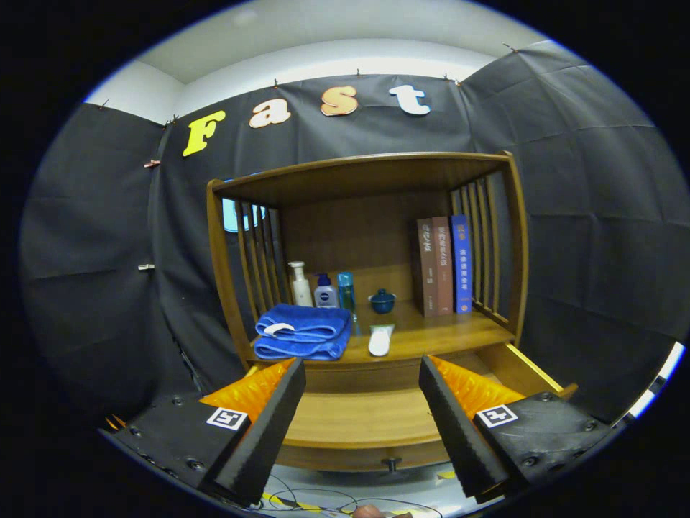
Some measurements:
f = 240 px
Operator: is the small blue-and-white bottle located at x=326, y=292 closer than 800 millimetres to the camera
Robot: yes
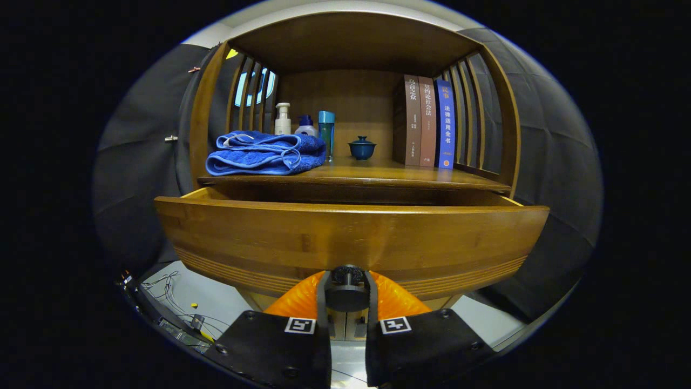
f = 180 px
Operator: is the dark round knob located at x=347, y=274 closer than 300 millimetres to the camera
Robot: yes
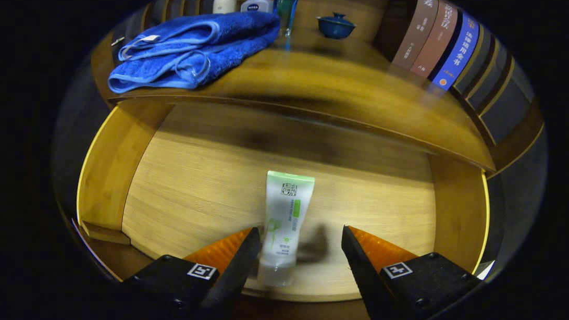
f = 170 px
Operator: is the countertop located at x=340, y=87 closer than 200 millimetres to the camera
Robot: yes
